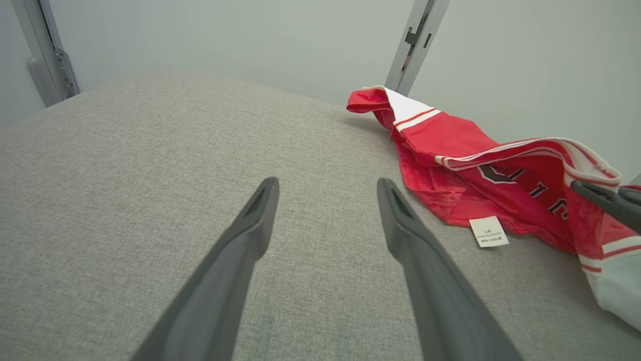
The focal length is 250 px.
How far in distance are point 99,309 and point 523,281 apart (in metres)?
0.324

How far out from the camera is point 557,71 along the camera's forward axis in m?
0.642

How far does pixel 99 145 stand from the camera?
0.756 ft

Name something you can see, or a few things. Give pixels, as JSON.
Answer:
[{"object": "garment", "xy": [450, 150]}]

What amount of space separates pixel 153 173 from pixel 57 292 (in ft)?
0.353

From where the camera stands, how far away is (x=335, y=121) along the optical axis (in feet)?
1.214

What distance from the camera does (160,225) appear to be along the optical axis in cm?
18.2

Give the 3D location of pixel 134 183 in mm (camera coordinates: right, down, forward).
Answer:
(-159, 10, 204)

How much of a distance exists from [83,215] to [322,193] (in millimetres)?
192

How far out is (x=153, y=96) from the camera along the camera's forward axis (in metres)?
0.325

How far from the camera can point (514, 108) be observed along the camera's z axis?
71.1cm

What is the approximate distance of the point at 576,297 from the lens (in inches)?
8.22

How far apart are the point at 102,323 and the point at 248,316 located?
0.084 meters

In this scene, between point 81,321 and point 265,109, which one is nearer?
point 81,321

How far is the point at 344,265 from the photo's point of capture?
18.9 centimetres

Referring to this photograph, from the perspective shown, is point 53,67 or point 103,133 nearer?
point 103,133

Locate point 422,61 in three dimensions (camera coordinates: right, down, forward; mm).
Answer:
(281, -301, 659)

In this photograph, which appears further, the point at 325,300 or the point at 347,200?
the point at 347,200
